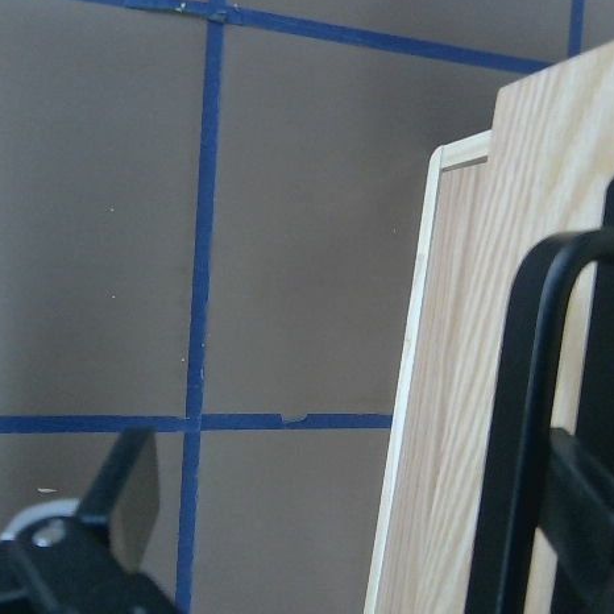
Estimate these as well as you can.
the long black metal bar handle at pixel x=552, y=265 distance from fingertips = 7 cm.
